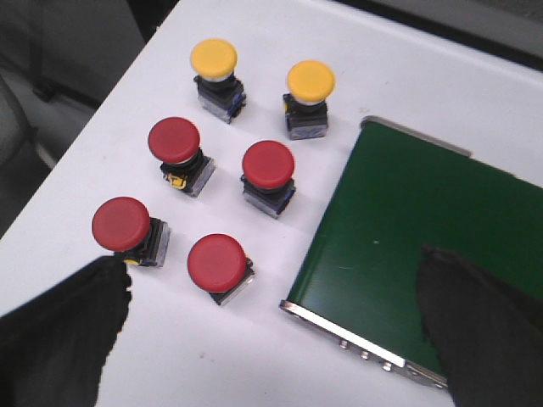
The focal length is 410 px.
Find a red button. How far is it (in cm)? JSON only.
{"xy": [121, 222], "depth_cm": 28.1}
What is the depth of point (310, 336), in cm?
32.4
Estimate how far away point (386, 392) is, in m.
0.310
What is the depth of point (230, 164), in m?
0.379
